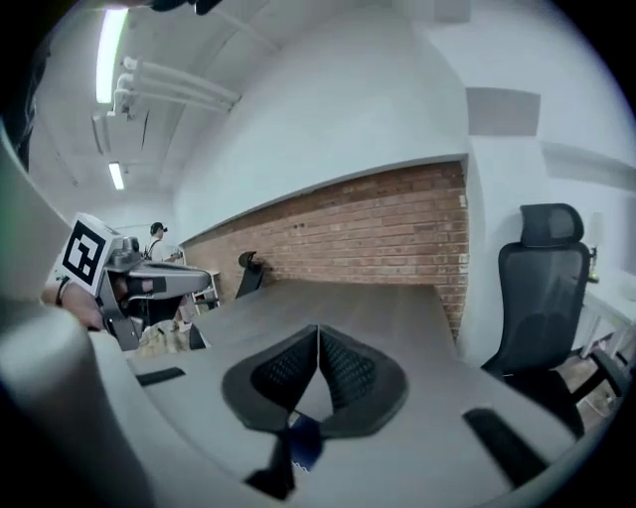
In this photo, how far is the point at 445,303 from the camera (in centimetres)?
68.8

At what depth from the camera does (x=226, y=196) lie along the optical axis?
4.475ft

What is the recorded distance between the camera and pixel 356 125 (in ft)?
2.08

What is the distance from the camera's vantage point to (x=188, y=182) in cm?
205.1

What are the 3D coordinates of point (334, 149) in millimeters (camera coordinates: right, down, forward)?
(86, -571, 727)

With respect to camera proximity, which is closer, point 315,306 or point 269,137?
point 315,306

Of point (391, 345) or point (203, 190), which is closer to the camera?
point (391, 345)

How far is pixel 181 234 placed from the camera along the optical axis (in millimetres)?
2803

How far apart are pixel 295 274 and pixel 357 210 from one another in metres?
0.71

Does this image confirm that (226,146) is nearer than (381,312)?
No

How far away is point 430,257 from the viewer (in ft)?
2.31

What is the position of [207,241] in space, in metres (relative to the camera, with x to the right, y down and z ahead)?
(-1.871, -0.181, 2.162)

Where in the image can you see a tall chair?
[542,289]

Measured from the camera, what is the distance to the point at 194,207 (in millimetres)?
1980

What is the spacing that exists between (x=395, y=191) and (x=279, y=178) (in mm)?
747

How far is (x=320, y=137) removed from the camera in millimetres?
747

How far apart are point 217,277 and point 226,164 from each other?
1.77 m

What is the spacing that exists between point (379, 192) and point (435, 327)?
71.1 centimetres
